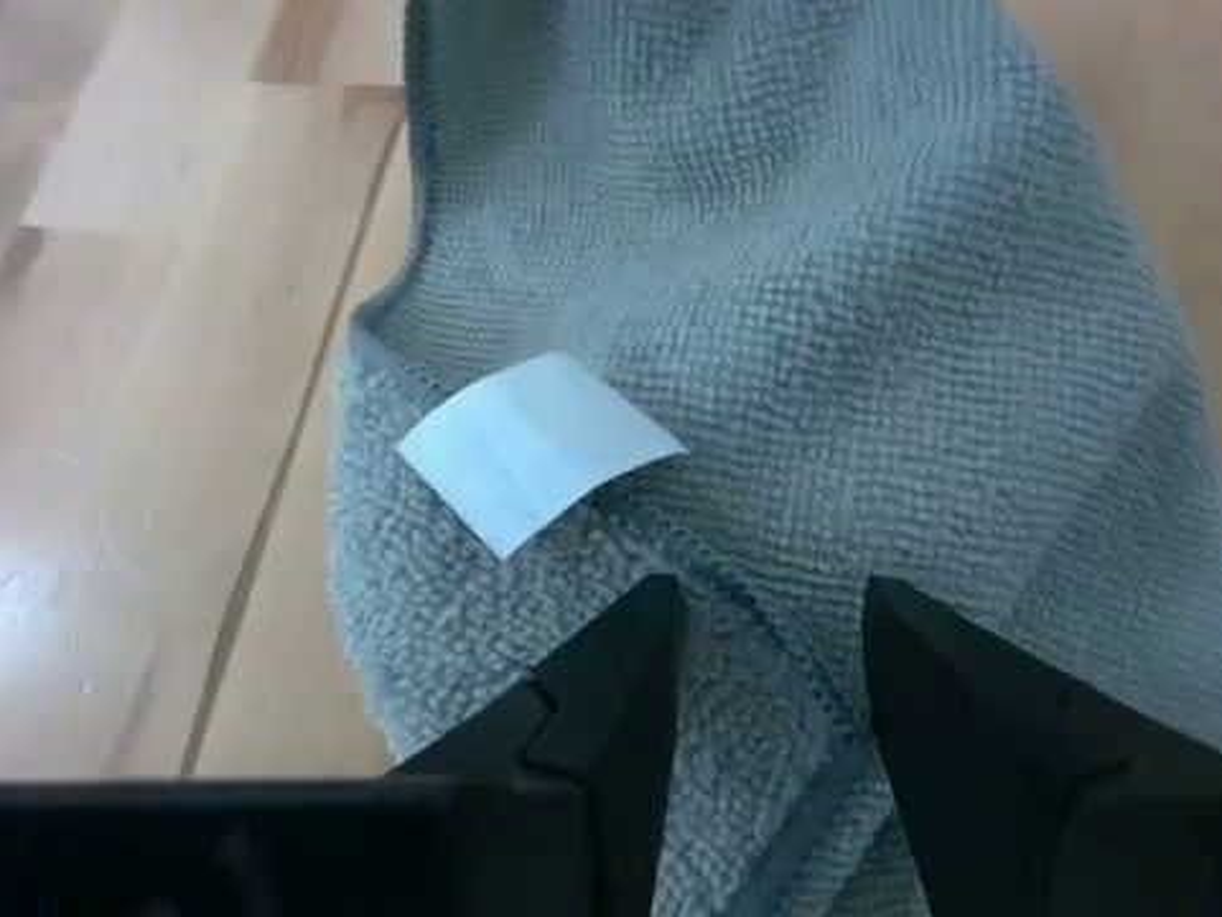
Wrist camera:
[request] Tell me the width of the white label at (x=533, y=447) in the real world.
[reply] Approximately 3.0 cm.
[request] What distance separates the white label at (x=533, y=447) from the camera?
[reply] Approximately 11.6 cm.
[request] What's the depth to the grey towel at (x=897, y=332)?
[reply] Approximately 12.4 cm.
